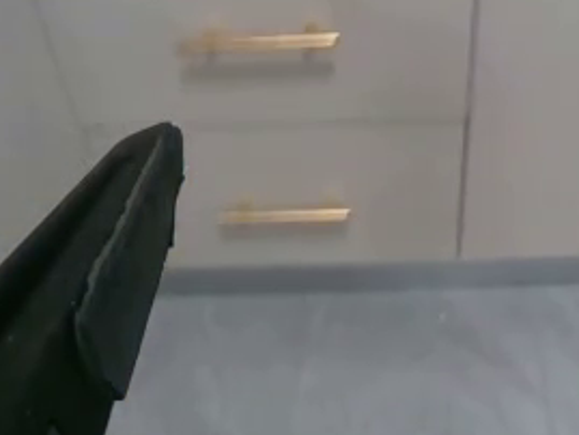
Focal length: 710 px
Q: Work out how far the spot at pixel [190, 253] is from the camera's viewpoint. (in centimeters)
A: 94.9
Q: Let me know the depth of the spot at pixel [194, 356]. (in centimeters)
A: 98.1
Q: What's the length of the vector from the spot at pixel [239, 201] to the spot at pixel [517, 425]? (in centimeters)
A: 43.1
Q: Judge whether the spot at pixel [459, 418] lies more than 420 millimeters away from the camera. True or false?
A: true
